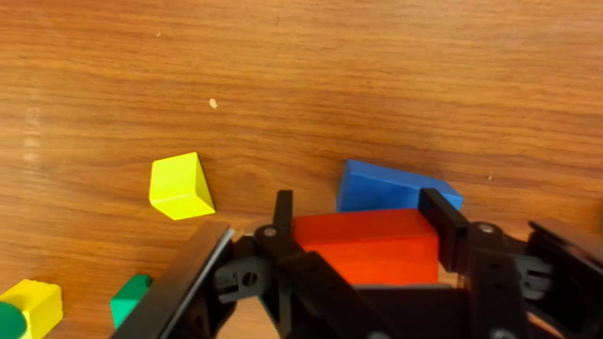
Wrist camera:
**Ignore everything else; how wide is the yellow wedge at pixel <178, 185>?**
Around 3.3 centimetres

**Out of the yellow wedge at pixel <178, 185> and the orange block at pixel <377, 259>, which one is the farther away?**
The yellow wedge

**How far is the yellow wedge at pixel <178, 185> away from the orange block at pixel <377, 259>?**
Around 12.2 centimetres

